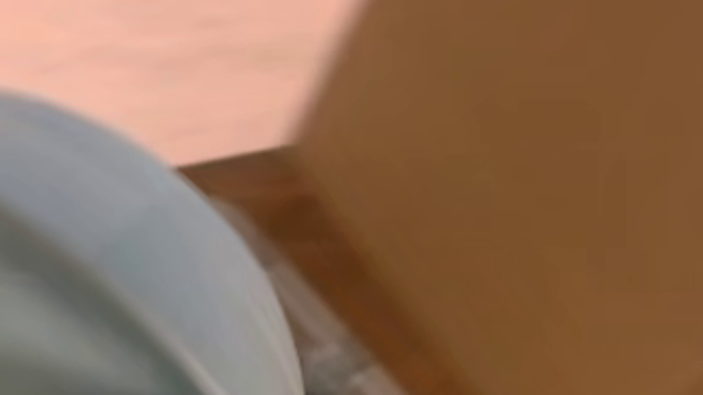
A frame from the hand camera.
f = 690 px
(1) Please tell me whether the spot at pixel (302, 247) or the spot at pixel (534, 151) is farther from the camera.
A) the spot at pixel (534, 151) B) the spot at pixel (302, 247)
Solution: B) the spot at pixel (302, 247)
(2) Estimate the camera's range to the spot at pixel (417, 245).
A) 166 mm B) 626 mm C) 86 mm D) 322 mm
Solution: B) 626 mm
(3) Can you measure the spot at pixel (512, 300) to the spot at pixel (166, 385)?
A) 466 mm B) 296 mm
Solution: A) 466 mm
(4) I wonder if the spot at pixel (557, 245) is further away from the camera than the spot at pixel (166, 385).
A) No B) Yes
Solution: B) Yes
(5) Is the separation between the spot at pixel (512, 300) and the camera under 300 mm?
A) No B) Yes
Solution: A) No
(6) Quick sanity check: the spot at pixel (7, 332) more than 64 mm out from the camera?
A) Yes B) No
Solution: A) Yes
